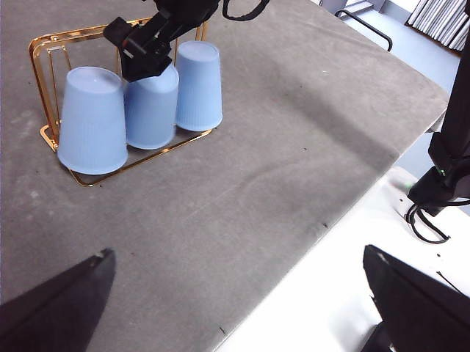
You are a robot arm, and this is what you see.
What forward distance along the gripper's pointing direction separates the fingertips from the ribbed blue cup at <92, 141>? around 269mm
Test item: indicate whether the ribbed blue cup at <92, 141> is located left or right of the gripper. left
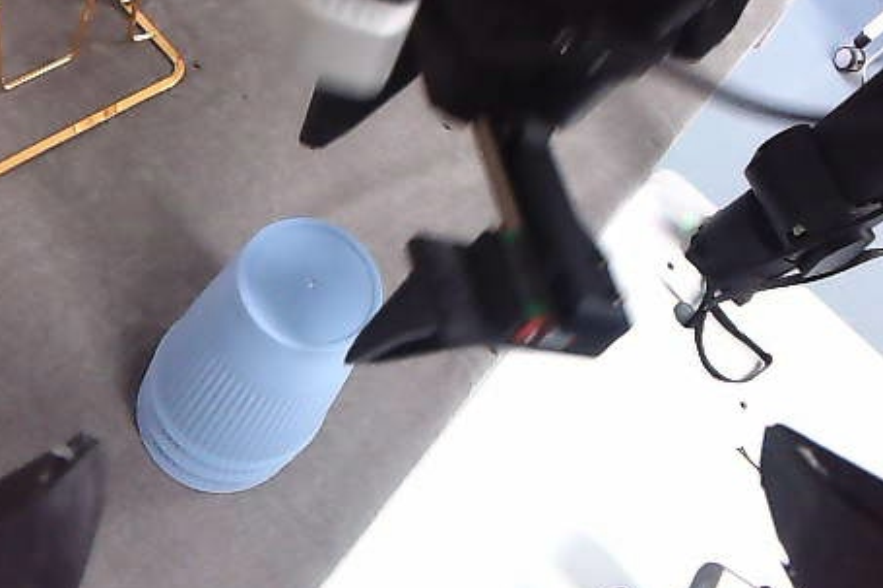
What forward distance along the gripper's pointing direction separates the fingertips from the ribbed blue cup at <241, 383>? around 201mm
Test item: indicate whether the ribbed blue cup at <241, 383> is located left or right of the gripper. left
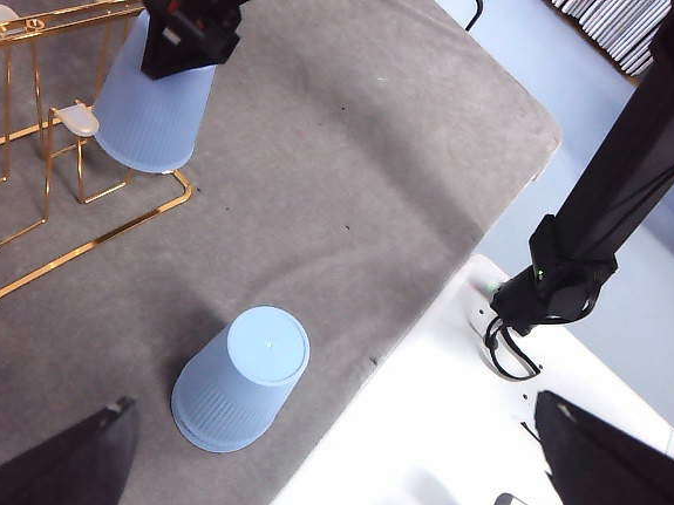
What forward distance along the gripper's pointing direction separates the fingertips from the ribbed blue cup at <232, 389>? around 199mm
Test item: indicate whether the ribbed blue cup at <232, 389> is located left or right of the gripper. left
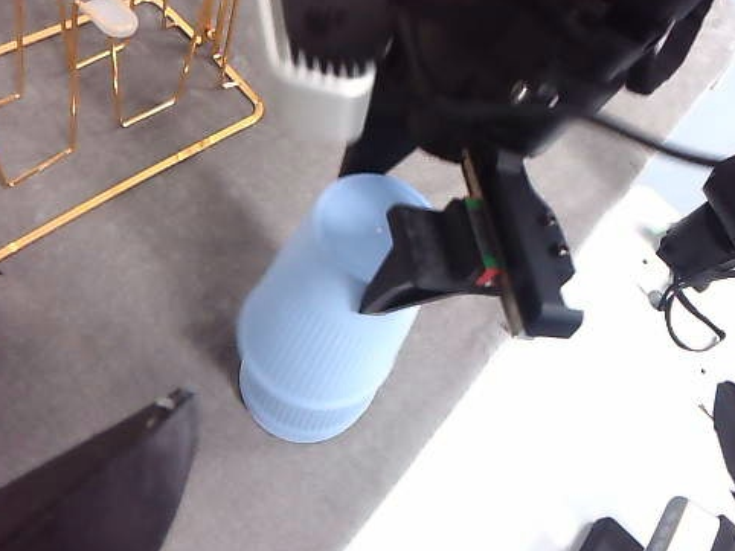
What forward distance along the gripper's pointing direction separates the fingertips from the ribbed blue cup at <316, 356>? around 192mm
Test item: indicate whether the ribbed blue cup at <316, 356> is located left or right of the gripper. left
